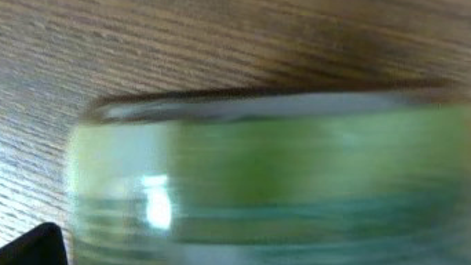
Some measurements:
State the distance between the gripper fingertips and the green-lidded jar. Measure in cm.
3.2 centimetres
